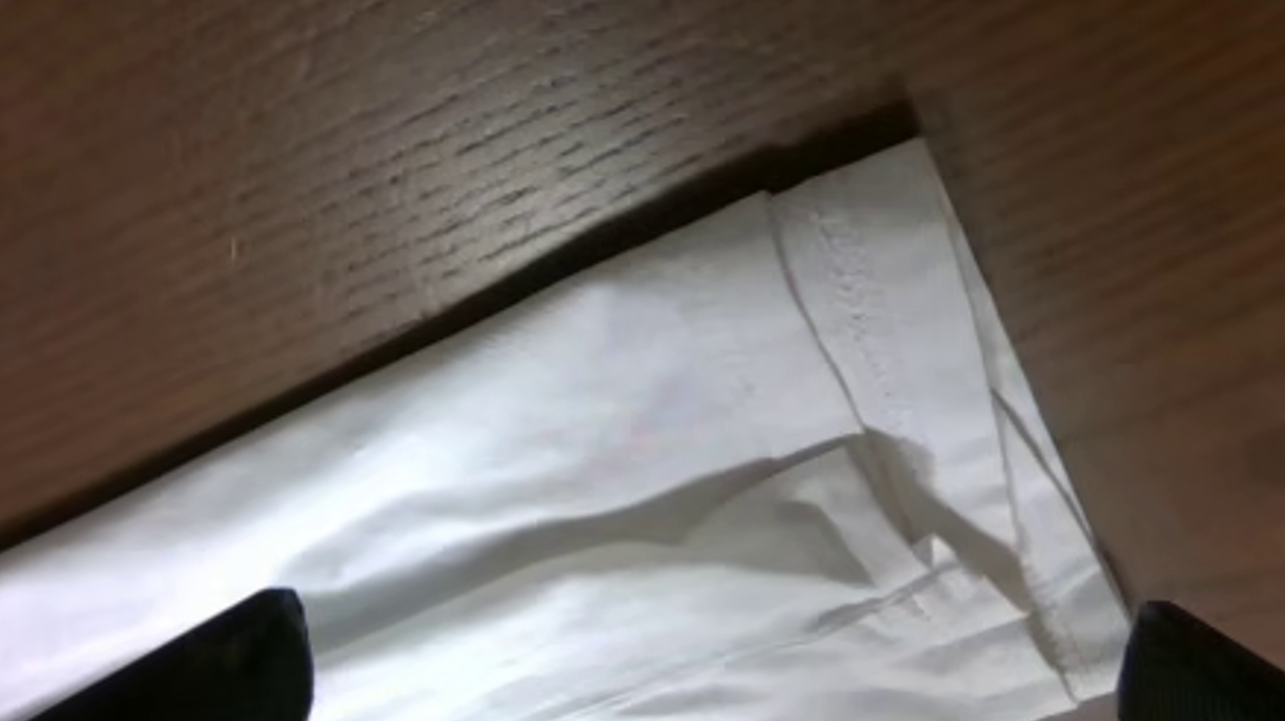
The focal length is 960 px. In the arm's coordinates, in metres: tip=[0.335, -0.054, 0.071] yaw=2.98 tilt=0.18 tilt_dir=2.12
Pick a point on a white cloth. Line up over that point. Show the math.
White cloth: pixel (676, 543)
Where the gripper would land: (664, 275)
Gap right in the picture ≈ 0.002 m
Gap up in the picture ≈ -0.069 m
Picture right, in the arm's axes = (cos(yaw), sin(yaw)) = (cos(2.98), sin(2.98)) = (-0.987, 0.161)
Picture up, in the arm's axes = (-sin(yaw), cos(yaw)) = (-0.161, -0.987)
Move = gap right · picture right + gap up · picture up = 0.002 · (-0.987, 0.161) + (-0.069) · (-0.161, -0.987) = (0.009, 0.068) m
New position = tip + move = (0.335, -0.054) + (0.009, 0.068) = (0.344, 0.014) m
Distance to move = √(0.009² + 0.068²) = 0.069 m
Lined up already (within 0.02 m)? 0.069 ≥ 0.02, so no
